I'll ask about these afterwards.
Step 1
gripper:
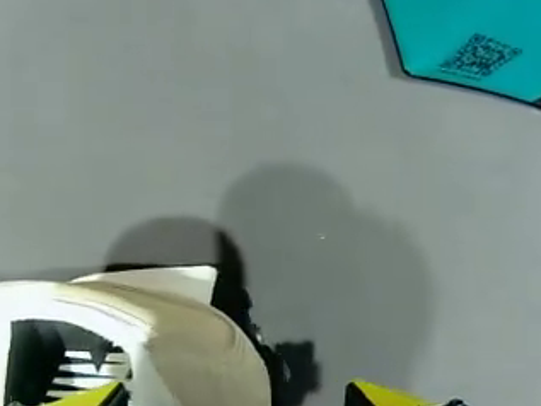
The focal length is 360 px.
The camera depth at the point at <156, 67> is 7.6 in.
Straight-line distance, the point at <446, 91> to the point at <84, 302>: 9.5 in.
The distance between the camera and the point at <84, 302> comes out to 3.5 in.
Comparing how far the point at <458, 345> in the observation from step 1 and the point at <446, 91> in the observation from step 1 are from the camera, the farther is the point at <446, 91> in the observation from step 1.
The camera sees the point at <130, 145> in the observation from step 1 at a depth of 7.2 in.
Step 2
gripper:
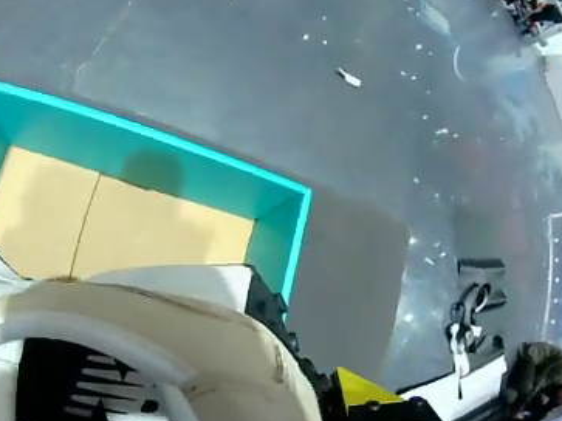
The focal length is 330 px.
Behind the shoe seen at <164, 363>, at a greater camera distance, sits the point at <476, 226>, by 72.4 in.
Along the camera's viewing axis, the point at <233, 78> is 53.6 in out.
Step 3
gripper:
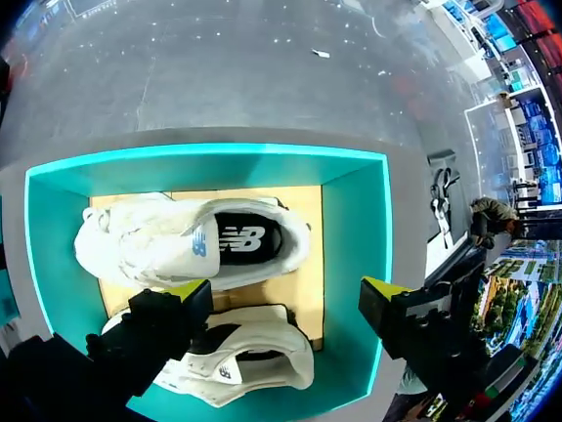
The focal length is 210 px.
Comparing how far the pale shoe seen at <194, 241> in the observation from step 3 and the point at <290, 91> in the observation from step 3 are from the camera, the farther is the point at <290, 91> in the observation from step 3.
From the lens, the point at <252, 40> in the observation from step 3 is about 42.3 in away.
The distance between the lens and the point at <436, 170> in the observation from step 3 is 58.4 in.
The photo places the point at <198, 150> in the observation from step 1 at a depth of 7.3 in.
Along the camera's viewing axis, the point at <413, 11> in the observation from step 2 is 85.7 in out.
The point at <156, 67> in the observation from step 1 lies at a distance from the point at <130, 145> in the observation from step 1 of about 2.0 in.
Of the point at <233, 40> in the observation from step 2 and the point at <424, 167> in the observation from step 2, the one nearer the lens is the point at <233, 40> in the observation from step 2.
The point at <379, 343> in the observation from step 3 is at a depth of 6.9 in.
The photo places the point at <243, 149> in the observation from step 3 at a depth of 5.6 in.
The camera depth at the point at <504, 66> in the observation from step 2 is 110.1 in.
